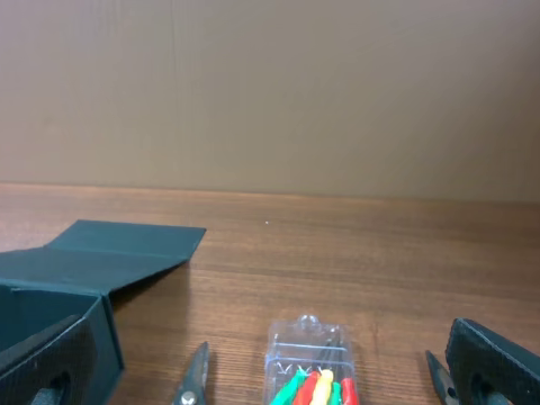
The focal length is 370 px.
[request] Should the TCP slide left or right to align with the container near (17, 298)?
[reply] left
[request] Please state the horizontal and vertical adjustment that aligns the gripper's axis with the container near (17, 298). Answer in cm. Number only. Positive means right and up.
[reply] (-20.4, -11.9)
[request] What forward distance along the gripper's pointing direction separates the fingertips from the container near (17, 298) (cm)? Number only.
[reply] 15.6
